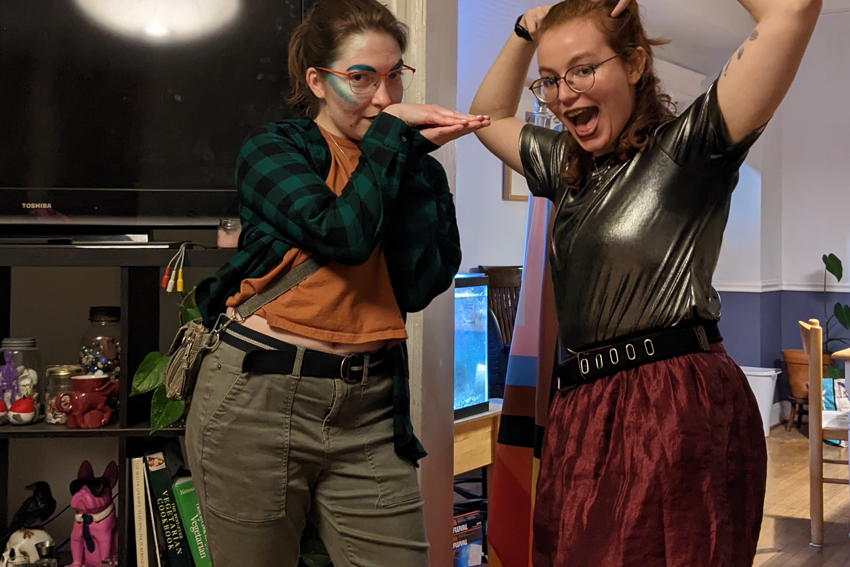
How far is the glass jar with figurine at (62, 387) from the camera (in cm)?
216.8
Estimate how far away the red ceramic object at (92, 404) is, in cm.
213.9
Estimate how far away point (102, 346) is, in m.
2.230
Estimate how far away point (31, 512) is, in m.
2.287
